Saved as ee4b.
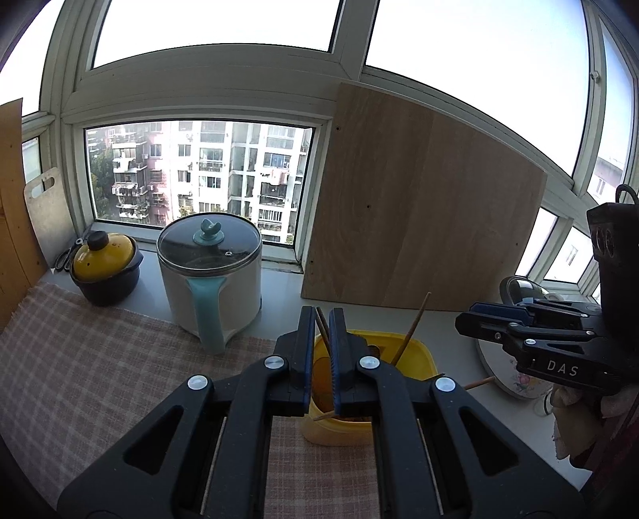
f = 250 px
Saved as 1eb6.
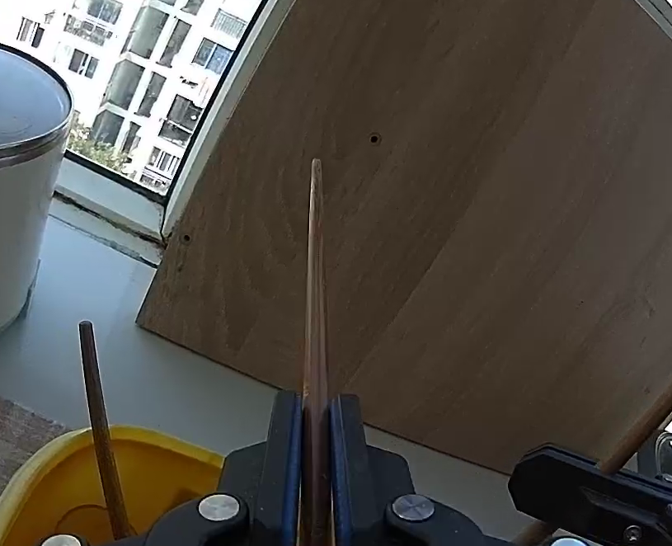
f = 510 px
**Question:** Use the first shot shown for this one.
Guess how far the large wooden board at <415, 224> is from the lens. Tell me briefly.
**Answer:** Roughly 442 millimeters.

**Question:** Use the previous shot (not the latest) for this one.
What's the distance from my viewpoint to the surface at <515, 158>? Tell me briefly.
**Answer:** Roughly 387 millimeters from the viewpoint.

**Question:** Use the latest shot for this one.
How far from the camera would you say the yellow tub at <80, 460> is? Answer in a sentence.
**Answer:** That's 134 millimeters.

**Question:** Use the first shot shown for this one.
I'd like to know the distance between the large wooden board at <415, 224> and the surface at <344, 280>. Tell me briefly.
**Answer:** Around 178 millimeters, point to point.

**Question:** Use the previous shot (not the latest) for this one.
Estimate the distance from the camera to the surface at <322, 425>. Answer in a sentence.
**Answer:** I'd say 173 millimeters.

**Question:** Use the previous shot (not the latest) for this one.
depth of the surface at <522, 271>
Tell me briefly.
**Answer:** Estimated at 724 millimeters.

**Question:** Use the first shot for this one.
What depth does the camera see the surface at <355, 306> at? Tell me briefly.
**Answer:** Roughly 508 millimeters.

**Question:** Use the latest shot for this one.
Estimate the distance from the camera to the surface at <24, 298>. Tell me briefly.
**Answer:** Approximately 295 millimeters.

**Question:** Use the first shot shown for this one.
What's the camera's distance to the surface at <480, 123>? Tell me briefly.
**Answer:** 425 millimeters.

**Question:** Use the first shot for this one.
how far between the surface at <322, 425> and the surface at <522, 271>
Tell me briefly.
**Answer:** roughly 966 millimeters

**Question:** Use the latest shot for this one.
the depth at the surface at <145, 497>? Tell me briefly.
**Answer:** 162 millimeters or so.

